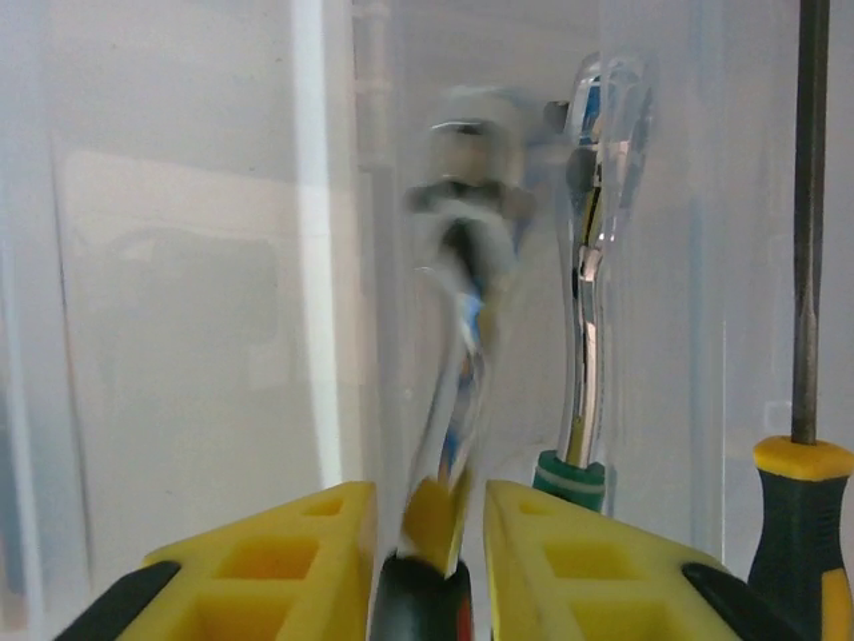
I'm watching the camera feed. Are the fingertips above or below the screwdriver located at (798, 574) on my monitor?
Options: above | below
above
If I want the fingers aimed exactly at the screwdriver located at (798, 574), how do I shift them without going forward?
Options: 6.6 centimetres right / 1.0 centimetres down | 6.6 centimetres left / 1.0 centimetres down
6.6 centimetres right / 1.0 centimetres down
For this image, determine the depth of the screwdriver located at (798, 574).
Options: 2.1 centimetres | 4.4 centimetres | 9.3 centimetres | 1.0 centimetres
9.3 centimetres
